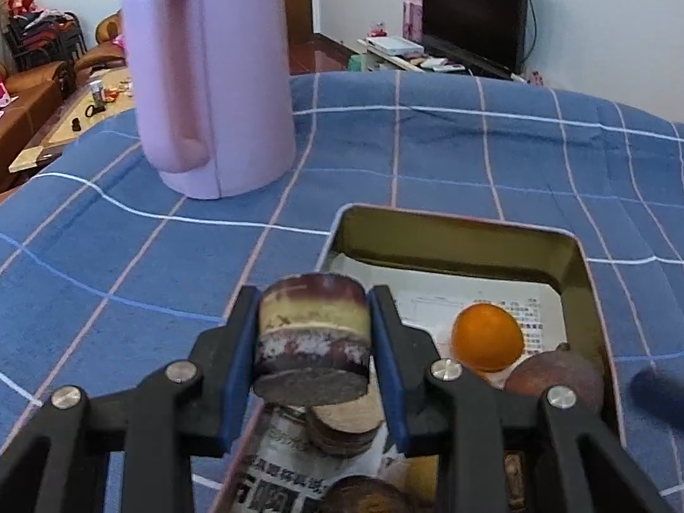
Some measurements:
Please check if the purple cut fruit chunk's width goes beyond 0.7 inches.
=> Yes.
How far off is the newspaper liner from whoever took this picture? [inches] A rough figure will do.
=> 5
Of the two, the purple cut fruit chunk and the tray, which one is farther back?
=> tray
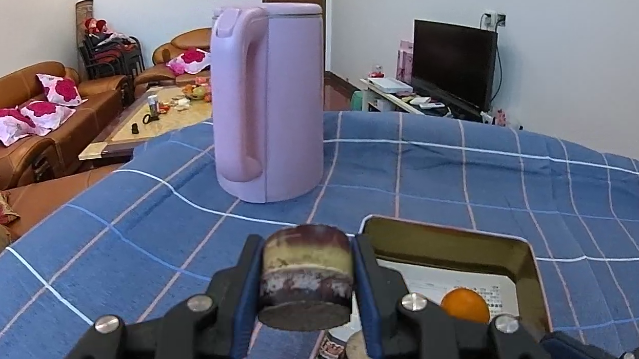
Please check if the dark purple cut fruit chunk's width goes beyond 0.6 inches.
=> Yes.
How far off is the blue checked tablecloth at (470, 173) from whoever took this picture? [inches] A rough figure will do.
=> 15
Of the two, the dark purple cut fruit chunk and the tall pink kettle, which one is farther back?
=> tall pink kettle
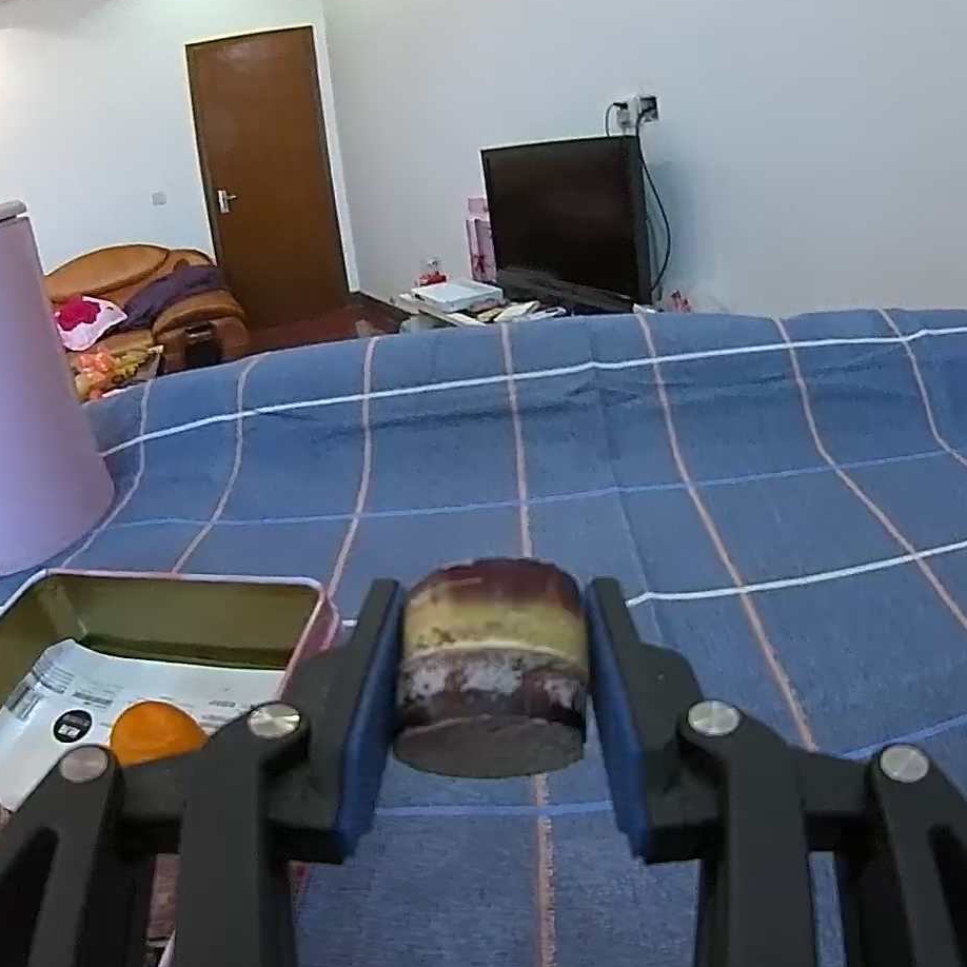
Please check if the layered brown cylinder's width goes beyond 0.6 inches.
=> Yes.
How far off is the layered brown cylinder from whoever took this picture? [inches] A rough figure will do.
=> 4
